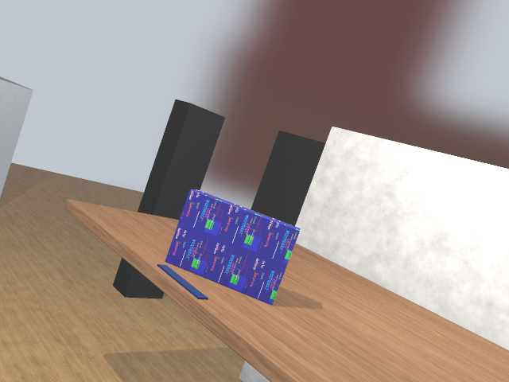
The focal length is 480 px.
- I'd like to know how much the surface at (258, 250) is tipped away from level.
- approximately 90°
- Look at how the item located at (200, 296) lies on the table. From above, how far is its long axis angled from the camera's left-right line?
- approximately 47°
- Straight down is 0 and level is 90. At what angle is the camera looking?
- approximately 86°
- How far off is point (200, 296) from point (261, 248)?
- approximately 18.2 cm
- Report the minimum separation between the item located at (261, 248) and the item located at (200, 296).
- approximately 3.0 cm
